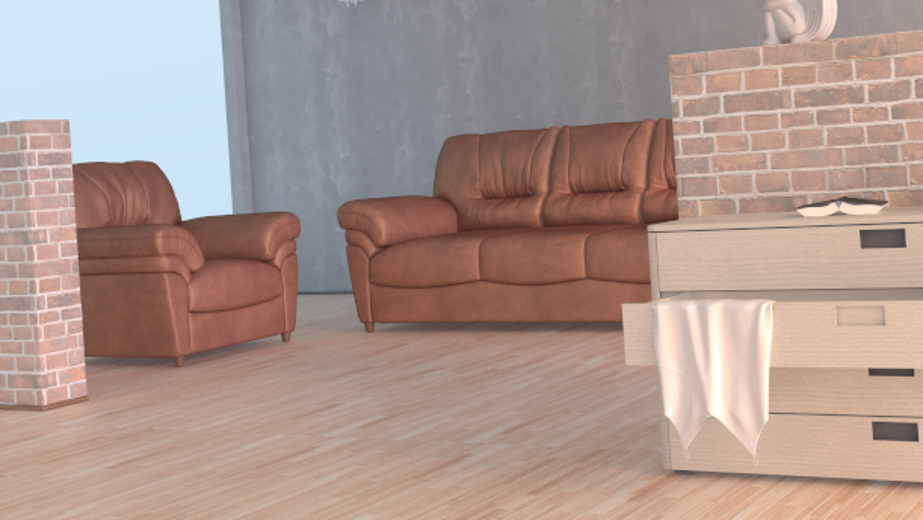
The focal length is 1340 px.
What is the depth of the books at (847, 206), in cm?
322.6
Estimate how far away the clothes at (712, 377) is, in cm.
297.4
